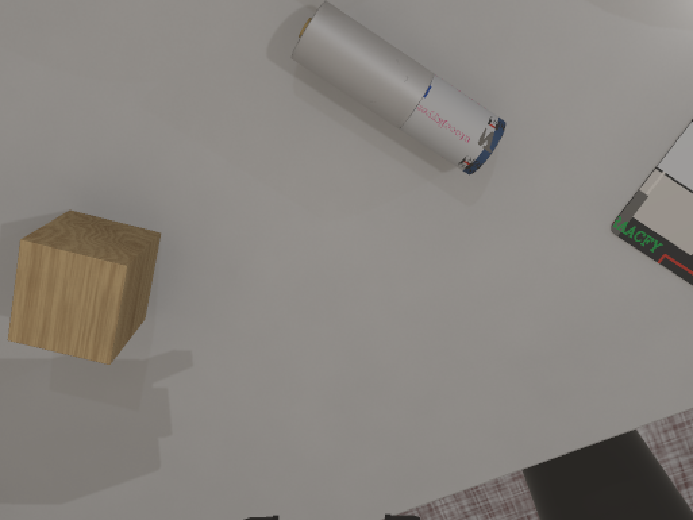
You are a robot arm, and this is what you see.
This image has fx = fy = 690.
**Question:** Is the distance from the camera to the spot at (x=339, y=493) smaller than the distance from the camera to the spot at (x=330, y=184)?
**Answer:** no

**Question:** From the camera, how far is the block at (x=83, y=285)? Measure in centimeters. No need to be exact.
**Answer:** 22cm or so.

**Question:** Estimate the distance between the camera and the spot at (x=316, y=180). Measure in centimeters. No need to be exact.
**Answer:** I'd say 24cm.

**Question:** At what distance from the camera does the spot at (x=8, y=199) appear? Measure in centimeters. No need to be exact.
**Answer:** Close to 25cm.

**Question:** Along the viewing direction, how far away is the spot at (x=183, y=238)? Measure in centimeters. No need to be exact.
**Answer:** It's about 25cm away.

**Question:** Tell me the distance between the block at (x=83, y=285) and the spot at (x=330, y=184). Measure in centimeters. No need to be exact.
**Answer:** Around 9cm, point to point.

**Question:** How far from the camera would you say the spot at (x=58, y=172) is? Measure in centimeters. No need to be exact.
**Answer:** The depth is 24cm.

